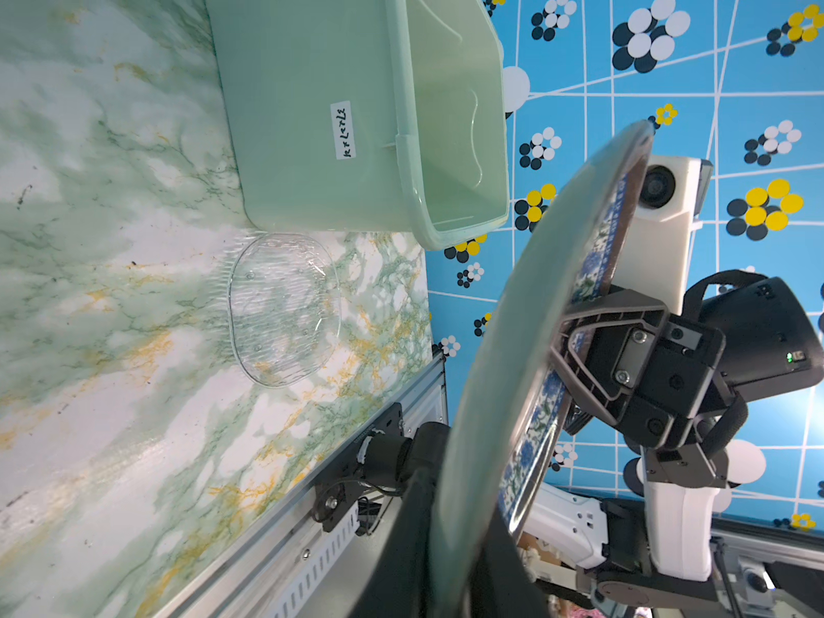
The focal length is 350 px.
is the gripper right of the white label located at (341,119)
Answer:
Yes
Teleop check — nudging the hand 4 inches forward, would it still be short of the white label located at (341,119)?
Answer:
Yes
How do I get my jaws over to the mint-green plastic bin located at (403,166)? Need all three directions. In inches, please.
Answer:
Left: 1.1 inches, then up: 2.0 inches, then forward: 7.2 inches
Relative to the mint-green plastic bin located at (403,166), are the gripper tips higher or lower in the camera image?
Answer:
Lower
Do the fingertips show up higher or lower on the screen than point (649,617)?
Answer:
Higher
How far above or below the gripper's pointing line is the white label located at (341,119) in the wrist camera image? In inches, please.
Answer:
Up: 3.0 inches
